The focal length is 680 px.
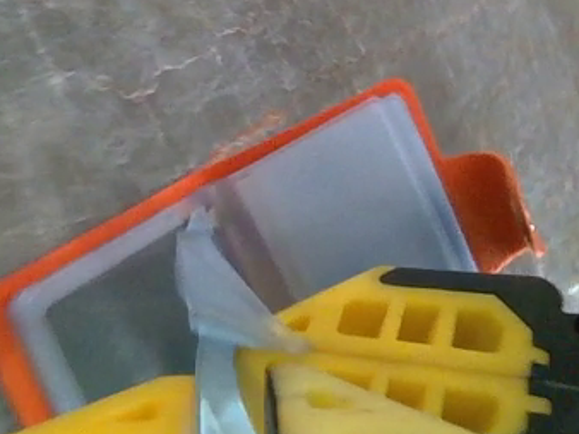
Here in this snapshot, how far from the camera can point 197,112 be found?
7.80 inches

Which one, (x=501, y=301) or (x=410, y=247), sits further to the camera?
(x=410, y=247)

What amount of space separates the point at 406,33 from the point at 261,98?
0.431ft

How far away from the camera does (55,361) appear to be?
0.15 m

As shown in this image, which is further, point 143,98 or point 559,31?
point 559,31

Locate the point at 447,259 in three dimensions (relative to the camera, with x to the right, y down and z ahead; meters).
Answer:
(0.048, 0.013, 0.213)

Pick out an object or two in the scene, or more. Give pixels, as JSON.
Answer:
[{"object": "small orange-red folding card holder", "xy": [348, 187]}]

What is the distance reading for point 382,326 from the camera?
0.15 meters

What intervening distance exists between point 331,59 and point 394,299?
0.445 feet

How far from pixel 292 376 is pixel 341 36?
0.688 ft

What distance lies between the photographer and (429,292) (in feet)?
0.51

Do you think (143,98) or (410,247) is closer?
(143,98)

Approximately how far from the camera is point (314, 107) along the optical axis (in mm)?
248

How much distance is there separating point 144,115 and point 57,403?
77 millimetres

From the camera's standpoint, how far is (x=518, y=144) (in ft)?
1.38

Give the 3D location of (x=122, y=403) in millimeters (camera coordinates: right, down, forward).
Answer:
(-20, 22, 80)

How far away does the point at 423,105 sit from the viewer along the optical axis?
32.4 cm

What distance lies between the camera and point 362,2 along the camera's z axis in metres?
0.29
